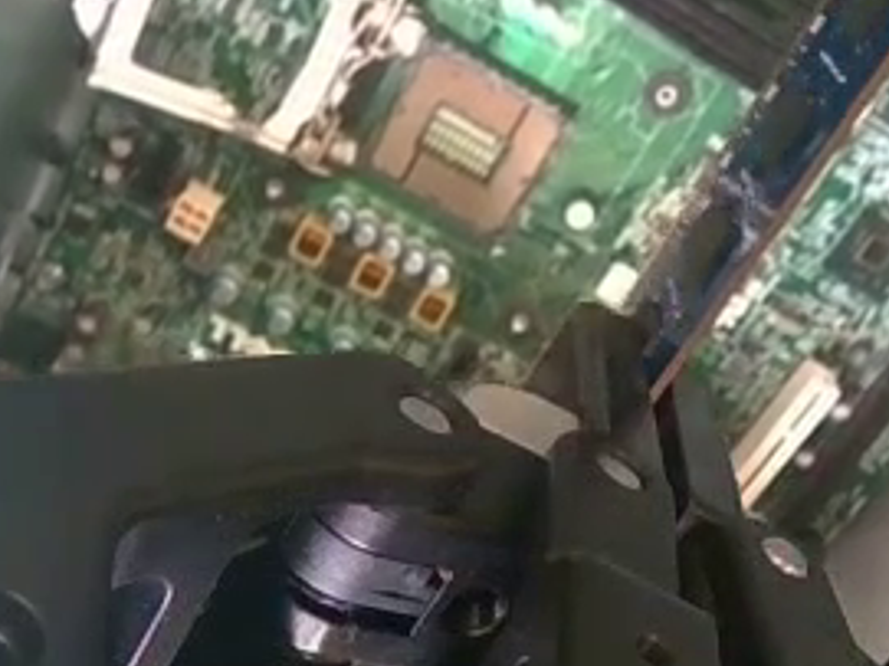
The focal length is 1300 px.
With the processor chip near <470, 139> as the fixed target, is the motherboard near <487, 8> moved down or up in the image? down
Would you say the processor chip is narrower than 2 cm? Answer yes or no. No.
